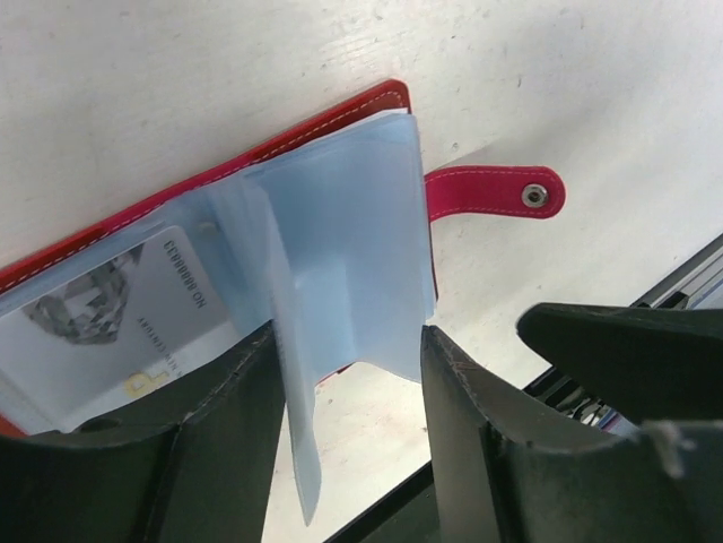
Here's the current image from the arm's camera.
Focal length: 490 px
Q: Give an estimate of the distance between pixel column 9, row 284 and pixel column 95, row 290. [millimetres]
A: around 20 mm
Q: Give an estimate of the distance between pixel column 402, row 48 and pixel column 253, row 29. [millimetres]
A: around 51 mm
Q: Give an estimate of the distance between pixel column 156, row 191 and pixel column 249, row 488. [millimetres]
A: around 81 mm
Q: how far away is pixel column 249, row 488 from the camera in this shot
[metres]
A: around 0.104 m
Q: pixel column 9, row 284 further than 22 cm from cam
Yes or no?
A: no
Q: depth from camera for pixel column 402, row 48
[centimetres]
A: around 15.7 cm
